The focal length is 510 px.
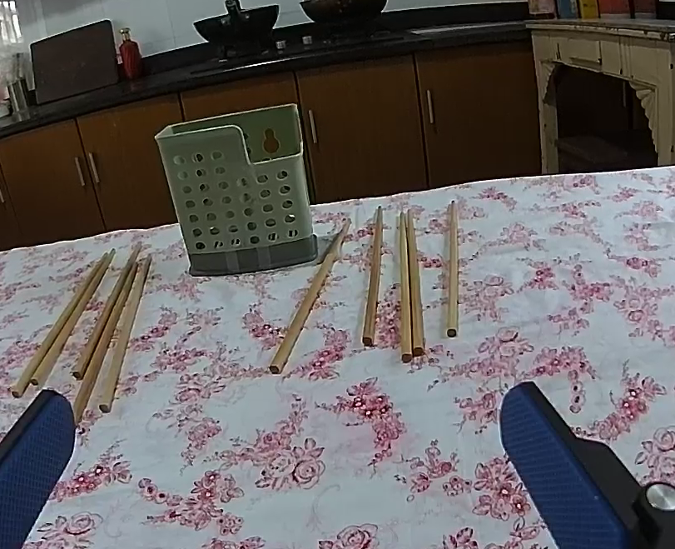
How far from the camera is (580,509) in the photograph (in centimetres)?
7.7

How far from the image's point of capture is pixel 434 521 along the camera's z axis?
0.23 metres

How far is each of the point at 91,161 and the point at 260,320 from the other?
4.841 ft

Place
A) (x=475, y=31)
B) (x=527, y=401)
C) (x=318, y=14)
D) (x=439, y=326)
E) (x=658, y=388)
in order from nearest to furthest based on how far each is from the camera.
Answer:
(x=527, y=401), (x=658, y=388), (x=439, y=326), (x=475, y=31), (x=318, y=14)

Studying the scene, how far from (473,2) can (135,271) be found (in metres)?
1.96

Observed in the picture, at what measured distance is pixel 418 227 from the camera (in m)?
0.54

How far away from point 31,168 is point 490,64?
162.8cm

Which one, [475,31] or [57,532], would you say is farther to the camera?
[475,31]

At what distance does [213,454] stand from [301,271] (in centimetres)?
22.9

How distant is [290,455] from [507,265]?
262 mm

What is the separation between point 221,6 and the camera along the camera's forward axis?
1.88 m

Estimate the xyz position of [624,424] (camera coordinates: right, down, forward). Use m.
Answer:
(0.167, 0.088, 0.255)

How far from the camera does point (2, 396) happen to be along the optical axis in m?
0.34

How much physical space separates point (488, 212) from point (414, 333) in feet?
0.82

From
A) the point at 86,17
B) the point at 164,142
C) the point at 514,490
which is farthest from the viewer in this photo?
the point at 86,17

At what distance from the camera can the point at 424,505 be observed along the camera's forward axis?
235mm

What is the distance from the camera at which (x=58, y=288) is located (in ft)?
1.69

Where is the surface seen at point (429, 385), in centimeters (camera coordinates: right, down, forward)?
(5.9, 7.0, 31.5)

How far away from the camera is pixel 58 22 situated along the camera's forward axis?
185.5 cm

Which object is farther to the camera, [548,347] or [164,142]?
[164,142]

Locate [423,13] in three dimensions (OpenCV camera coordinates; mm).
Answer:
(376, -1070, 1922)

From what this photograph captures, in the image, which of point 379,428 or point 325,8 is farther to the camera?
point 325,8

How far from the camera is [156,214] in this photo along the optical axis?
5.552 ft
